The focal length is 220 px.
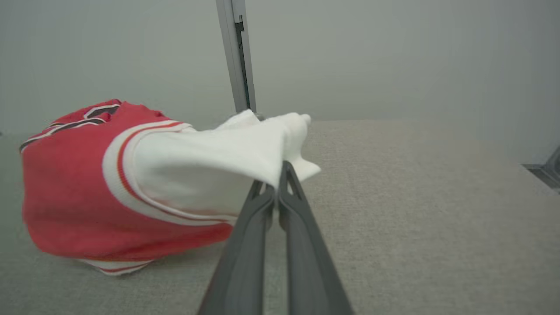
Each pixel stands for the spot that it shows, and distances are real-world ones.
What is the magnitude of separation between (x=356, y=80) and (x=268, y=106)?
0.825ft

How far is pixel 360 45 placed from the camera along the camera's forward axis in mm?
517

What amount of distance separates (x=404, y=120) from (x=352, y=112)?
279mm

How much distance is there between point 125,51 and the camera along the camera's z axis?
1.825 ft

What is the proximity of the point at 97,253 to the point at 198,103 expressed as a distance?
0.557 m

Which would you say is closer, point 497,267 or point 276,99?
point 497,267

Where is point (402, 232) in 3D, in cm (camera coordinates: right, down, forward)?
(10.6, 6.6, 17.9)

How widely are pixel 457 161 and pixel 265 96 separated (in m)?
0.475

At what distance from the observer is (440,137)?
0.303 meters

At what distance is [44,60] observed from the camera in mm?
579

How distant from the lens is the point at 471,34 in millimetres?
481

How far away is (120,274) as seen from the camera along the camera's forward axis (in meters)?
0.157

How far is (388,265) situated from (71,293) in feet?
0.775

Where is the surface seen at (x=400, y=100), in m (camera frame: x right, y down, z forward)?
(0.341, -0.155, 0.590)

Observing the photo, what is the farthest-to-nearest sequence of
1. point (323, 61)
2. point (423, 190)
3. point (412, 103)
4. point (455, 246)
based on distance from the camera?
point (412, 103) → point (323, 61) → point (423, 190) → point (455, 246)

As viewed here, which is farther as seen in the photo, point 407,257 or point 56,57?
point 56,57

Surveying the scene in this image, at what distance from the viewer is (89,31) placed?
53.0 centimetres

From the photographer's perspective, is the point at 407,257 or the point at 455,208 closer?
the point at 407,257

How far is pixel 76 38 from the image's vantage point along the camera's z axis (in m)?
0.541

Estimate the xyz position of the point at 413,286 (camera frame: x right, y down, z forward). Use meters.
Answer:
(0.095, 0.092, 0.146)

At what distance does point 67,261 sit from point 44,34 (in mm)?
716

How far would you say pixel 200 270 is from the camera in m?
0.160

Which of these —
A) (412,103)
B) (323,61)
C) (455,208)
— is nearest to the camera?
(455,208)
